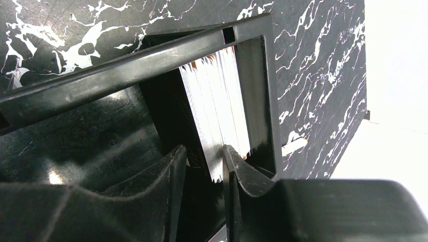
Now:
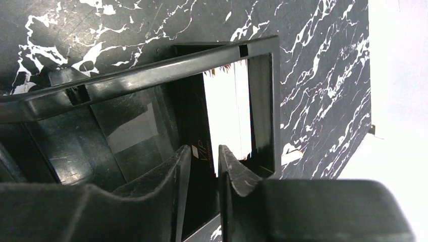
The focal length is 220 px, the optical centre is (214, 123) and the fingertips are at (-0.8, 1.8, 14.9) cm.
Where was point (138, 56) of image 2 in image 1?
[142, 38]
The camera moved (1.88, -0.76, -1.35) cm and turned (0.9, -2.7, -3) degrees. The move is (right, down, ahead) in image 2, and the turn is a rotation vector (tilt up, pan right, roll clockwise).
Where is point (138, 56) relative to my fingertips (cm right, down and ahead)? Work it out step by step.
Same point in image 1: (142, 38)
Lens distortion: small
With the camera's turn undone = (142, 38) rotated by (-0.9, 2.7, 3) degrees = (158, 40)
Disparity in x = 158 − 138 = 20 px
Pixels from centre = 158 − 214 = -56 px
Depth = (focal length × move right − pixels from centre × move ahead) / disparity = (220 × 1.88 − (-56) × (-1.35)) / 20 = (413.6 − 75.6) / 20 = 338 / 20 = 16.9 cm
Right of the camera = (x − centre x) × depth / focal length = (138 − 214) × 16.9 / 220 = -5.8 cm
Down from the camera = (y − centre y) × depth / focal length = (56 − 123) × 16.9 / 220 = -5.1 cm
From the fingertips = (right, down, depth) − fingertips = (-5.8, -5.1, 16.9) − (-0.8, 1.8, 14.9) = (-5.0, -6.9, 2.0) cm
Between the fingers? no
